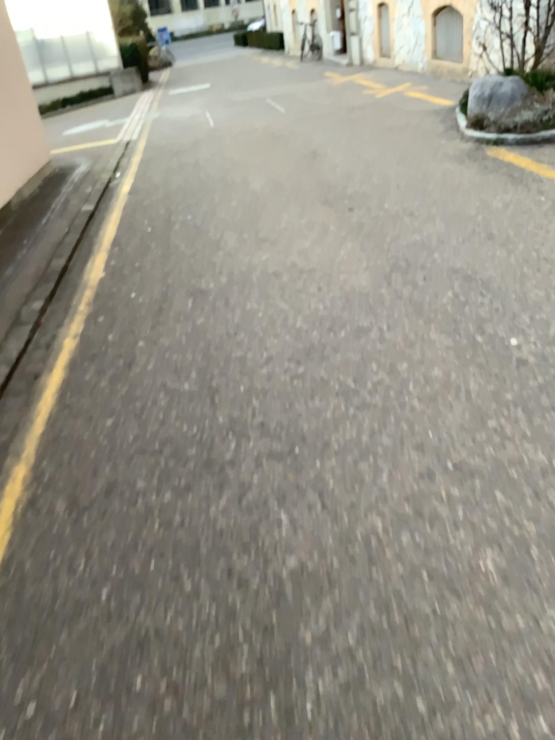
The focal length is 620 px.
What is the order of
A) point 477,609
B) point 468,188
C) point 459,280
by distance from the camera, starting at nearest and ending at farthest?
point 477,609, point 459,280, point 468,188

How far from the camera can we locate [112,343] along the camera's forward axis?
3.10m

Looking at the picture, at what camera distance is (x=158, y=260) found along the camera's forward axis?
416 centimetres

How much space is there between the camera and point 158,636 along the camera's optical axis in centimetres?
154

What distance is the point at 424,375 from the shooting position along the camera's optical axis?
7.82ft

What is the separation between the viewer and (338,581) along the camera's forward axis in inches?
62.8

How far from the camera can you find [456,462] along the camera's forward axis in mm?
1923

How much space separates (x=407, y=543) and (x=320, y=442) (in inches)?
21.2

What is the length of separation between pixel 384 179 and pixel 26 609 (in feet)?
13.6

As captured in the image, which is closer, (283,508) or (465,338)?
(283,508)

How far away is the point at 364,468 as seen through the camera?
1973 millimetres

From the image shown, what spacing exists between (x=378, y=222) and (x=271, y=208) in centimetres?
101

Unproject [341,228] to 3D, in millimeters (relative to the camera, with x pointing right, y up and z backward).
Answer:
(427, 879, -4094)

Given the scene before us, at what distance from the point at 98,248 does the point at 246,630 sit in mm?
3632

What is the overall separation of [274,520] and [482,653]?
0.68 m

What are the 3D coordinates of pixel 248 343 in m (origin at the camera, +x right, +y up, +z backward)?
(-0.13, 0.08, -2.85)

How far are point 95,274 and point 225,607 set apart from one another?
298 centimetres

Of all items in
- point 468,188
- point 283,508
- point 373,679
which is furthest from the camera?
point 468,188

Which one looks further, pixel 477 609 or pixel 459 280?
pixel 459 280

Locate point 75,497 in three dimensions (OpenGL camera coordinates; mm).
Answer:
(-676, -455, -2092)

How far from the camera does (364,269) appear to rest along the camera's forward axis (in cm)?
343

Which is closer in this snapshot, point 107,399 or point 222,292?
point 107,399

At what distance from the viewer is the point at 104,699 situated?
55.7 inches
